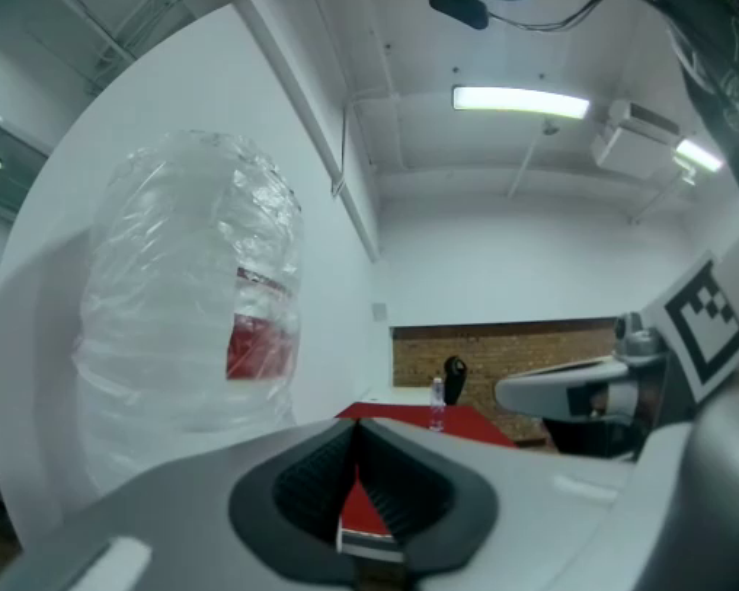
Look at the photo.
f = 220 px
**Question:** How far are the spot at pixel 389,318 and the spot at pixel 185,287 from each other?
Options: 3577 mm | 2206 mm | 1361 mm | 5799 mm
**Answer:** 2206 mm

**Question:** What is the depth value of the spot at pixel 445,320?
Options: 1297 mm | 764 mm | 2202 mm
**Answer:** 2202 mm

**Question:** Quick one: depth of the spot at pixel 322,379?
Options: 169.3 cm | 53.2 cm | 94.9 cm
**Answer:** 94.9 cm

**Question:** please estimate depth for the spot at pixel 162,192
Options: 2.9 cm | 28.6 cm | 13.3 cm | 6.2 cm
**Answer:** 13.3 cm

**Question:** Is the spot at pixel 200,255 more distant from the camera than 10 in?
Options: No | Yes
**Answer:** No

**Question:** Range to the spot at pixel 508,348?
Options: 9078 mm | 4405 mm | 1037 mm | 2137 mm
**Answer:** 2137 mm

